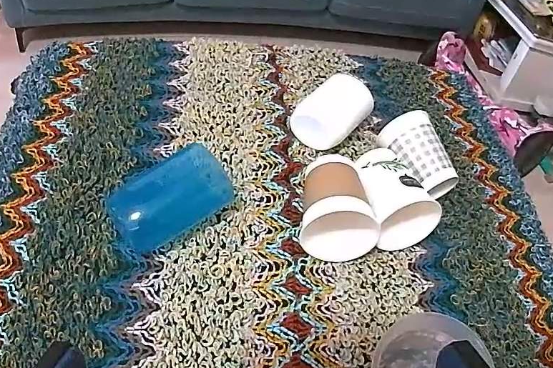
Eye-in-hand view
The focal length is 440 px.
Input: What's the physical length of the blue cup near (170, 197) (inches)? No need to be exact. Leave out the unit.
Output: 4
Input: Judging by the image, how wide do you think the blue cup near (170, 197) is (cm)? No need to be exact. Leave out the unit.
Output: 7
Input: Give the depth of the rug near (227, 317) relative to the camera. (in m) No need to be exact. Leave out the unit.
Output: 0.36
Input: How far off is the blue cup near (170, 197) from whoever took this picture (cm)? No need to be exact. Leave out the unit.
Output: 36
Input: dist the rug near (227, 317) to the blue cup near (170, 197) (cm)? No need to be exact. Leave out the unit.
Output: 11
